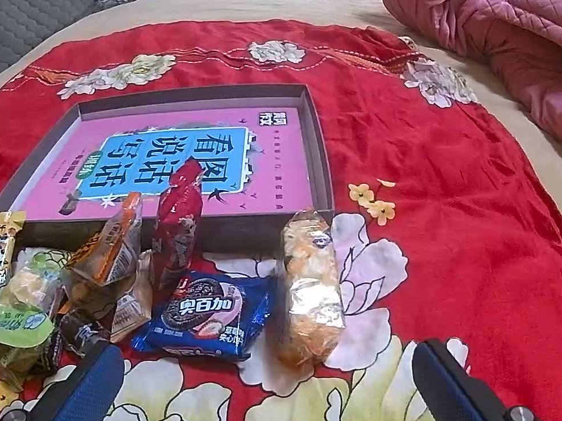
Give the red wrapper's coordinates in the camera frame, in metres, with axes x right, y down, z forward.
(-0.045, -0.020, 0.172)
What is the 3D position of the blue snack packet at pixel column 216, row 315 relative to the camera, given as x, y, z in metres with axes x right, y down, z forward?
(-0.031, 0.042, 0.197)
